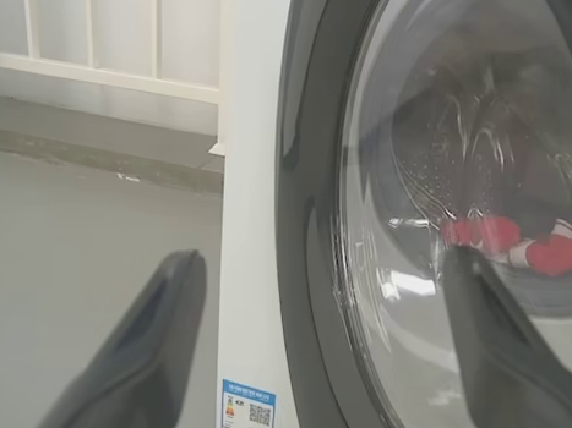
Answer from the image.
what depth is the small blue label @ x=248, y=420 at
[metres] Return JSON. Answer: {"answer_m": 0.719}
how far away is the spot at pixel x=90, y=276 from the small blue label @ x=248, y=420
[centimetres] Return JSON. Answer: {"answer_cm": 59.3}
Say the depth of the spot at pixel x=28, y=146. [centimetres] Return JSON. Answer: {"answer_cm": 177.8}
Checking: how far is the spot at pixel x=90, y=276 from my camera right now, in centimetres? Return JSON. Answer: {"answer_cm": 119.1}
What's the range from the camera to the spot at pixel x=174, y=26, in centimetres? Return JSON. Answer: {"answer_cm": 163.7}
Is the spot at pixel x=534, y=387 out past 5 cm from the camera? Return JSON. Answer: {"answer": true}
